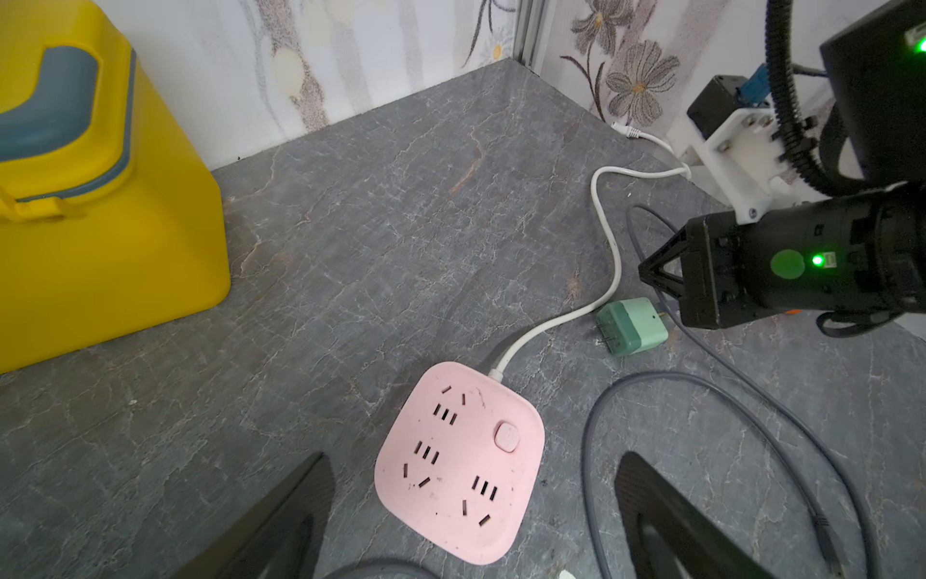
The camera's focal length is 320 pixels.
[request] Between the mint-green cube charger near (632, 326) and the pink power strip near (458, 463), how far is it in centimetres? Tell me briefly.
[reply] Approximately 17.1 centimeters.
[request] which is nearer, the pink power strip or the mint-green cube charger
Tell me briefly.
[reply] The pink power strip sits closer.
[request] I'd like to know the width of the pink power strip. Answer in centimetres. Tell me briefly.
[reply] Close to 9.7 centimeters.
